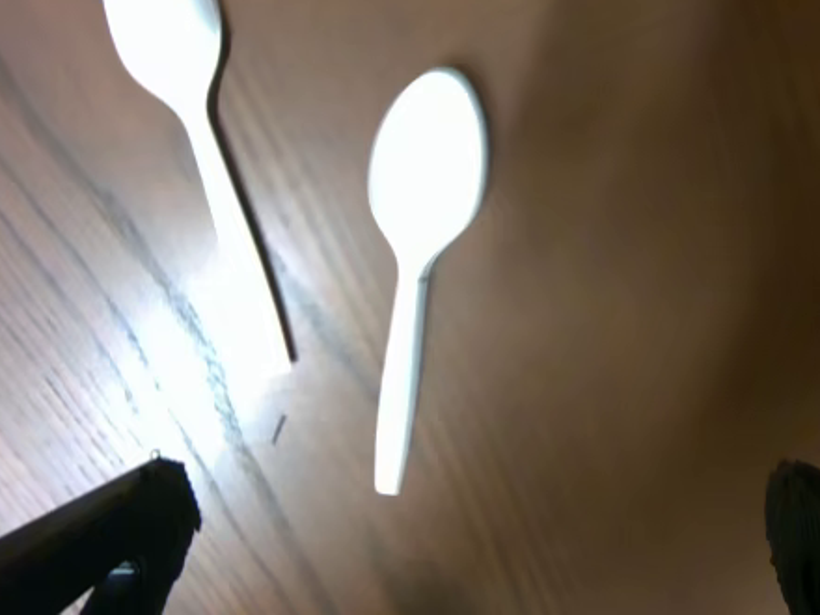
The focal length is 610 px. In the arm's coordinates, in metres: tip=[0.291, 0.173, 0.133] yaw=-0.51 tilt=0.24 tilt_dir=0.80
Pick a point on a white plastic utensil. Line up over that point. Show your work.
White plastic utensil: at (427, 164)
Going straight down, the gripper lands at: (445, 284)
Offset right in the image: about -0.007 m
Offset up in the image: about 0.047 m
Image right, in the arm's axes = (cos(yaw), sin(yaw)) = (cos(-0.51), sin(-0.51)) = (0.873, -0.488)
Image up, in the arm's axes = (-sin(yaw), cos(yaw)) = (0.488, 0.873)
Move = offset right * image right + offset up * image up = -0.007 * (0.873, -0.488) + 0.047 * (0.488, 0.873) = (0.017, 0.044) m
Target = tip + move = (0.291, 0.173) + (0.017, 0.044) = (0.308, 0.217) m
Distance to move = sqrt(0.017^2 + 0.044^2) = 0.047 m
Lined up before the move (within 0.02 m)? 0.047 >= 0.02, so no
